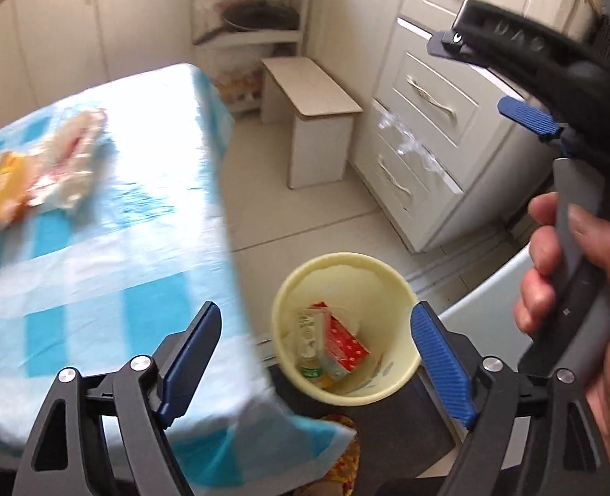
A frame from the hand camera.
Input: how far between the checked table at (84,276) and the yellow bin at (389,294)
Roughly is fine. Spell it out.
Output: four hundred five millimetres
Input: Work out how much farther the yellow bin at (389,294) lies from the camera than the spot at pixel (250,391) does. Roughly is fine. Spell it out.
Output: two hundred eighty-three millimetres
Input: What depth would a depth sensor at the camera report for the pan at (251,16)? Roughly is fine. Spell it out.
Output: seven hundred twenty-one millimetres
